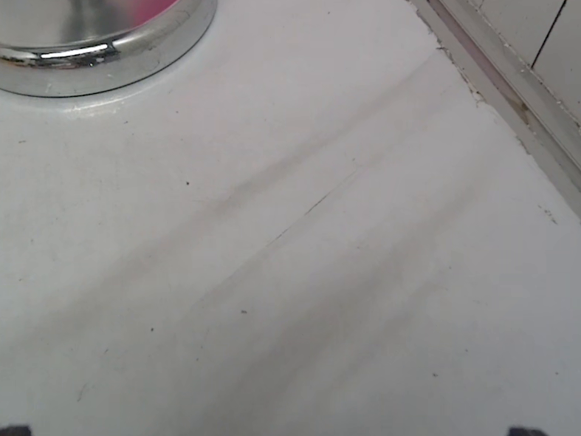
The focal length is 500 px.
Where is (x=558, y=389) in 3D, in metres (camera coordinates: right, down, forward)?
(0.091, 0.054, 0.179)

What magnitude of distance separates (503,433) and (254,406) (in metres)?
0.08

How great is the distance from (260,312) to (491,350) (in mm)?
84

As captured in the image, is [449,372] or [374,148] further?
[374,148]

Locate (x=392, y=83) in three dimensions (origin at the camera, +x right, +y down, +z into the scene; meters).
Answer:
(0.053, -0.067, 0.260)

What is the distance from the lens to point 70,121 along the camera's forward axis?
9.19 inches

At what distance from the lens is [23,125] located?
9.10 inches

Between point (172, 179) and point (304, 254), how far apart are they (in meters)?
0.07

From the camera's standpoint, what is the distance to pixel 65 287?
7.42 inches

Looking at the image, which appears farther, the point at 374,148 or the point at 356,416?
the point at 374,148

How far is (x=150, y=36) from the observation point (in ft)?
0.81

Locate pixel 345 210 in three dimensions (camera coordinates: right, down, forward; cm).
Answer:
(2.3, -0.4, 21.5)

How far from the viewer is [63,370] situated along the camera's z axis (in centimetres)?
17.2

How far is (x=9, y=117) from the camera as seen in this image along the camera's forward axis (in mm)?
234

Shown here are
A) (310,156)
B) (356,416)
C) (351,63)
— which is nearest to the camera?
(356,416)

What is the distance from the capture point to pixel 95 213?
0.680 ft

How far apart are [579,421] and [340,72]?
176 mm

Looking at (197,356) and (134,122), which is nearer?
(197,356)

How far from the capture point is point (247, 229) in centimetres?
20.7

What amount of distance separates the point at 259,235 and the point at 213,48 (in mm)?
118

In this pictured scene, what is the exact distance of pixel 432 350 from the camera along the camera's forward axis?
0.603ft

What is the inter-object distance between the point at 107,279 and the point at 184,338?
39 mm

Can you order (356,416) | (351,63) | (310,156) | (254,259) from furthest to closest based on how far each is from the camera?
(351,63)
(310,156)
(254,259)
(356,416)
